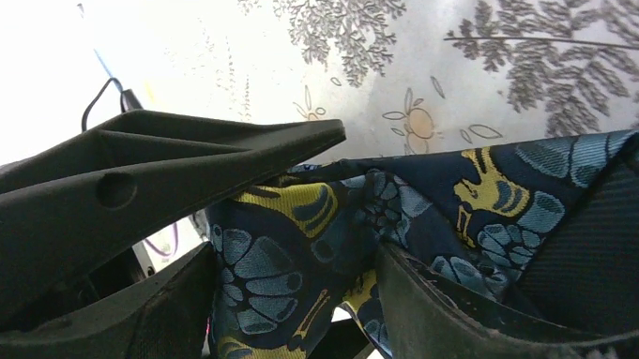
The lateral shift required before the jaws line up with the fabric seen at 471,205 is 4.7 cm right.
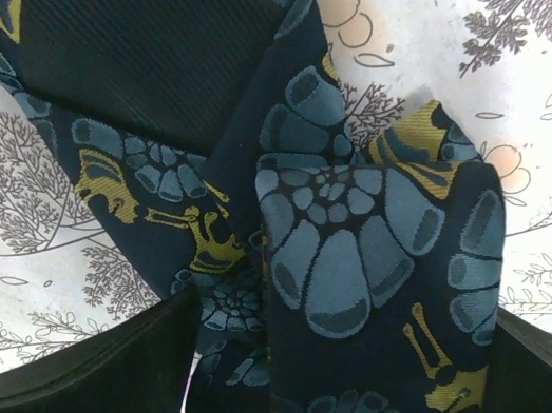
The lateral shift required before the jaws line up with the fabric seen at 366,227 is 0.9 cm right.
